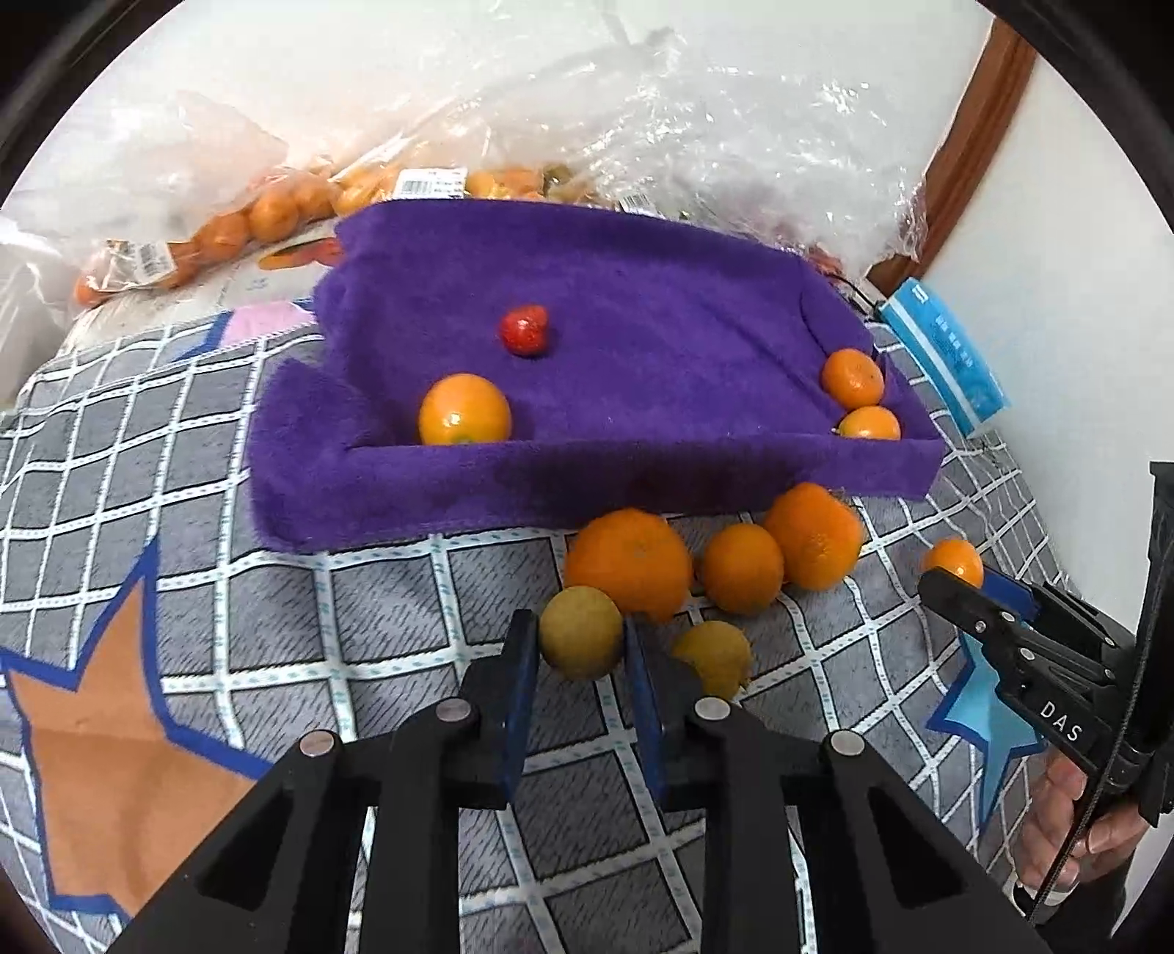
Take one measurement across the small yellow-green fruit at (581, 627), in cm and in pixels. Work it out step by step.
Real size ~ 2.5 cm
Edge pixels: (581, 586), (581, 680)
Size in the image = 680 - 586 = 94 px
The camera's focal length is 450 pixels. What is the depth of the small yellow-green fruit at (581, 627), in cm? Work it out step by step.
Depth = focal length * real size / size in the image = 450 * 2.5 / 94 = 12.0 cm
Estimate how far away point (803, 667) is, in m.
0.154
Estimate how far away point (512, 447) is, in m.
0.133
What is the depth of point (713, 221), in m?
0.297
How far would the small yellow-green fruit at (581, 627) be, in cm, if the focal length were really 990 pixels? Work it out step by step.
Depth = focal length * real size / size in the image = 990 * 2.5 / 94 = 26.3 cm
